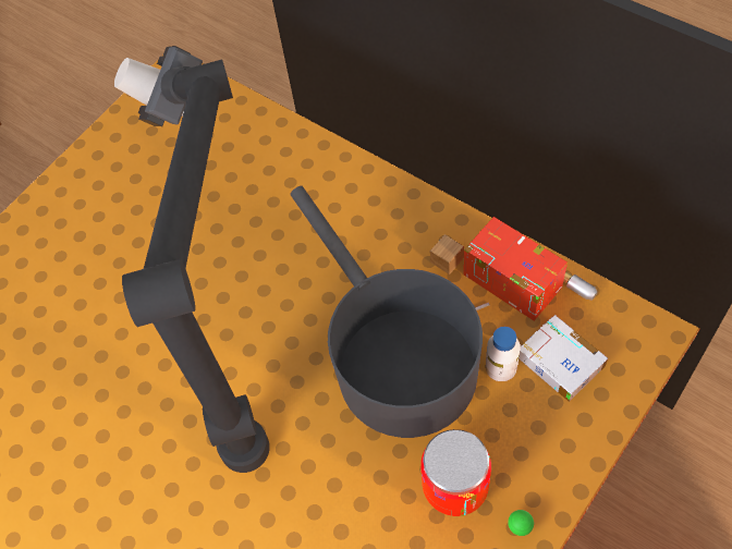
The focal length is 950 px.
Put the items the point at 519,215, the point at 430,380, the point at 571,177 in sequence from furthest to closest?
the point at 519,215
the point at 571,177
the point at 430,380

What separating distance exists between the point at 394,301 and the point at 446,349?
0.098 meters

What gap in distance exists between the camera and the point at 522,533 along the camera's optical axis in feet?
3.878

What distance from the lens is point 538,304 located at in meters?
1.312

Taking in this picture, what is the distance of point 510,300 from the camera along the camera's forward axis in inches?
53.17

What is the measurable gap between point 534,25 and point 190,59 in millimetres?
538

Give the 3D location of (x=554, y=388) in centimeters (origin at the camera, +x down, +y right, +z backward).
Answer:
(15.4, 25.6, -129.2)

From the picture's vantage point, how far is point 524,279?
1.300 meters

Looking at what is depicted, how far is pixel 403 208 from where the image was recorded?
1460mm

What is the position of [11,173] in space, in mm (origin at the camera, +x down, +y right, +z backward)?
(-286, -1006, -2645)

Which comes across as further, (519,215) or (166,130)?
(519,215)

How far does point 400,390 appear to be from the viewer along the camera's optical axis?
1.307 metres

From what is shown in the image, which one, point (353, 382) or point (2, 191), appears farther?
point (2, 191)

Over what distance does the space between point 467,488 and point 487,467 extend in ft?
0.116

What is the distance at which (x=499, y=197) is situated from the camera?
6.313ft

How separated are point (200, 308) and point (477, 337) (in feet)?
1.378

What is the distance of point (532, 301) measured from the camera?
1307 mm
